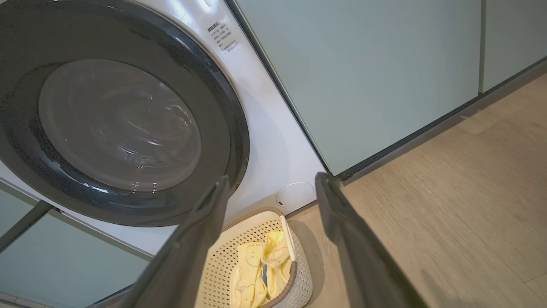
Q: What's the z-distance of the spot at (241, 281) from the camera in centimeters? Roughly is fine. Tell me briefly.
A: It's 52 centimeters away.
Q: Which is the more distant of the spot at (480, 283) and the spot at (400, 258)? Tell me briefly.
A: The spot at (400, 258), it's more distant.
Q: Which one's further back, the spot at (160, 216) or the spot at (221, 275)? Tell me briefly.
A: The spot at (221, 275).
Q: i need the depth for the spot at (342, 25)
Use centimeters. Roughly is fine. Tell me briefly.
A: Approximately 36 centimeters.
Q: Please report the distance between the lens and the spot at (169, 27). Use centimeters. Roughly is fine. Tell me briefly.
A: 28 centimeters from the camera.
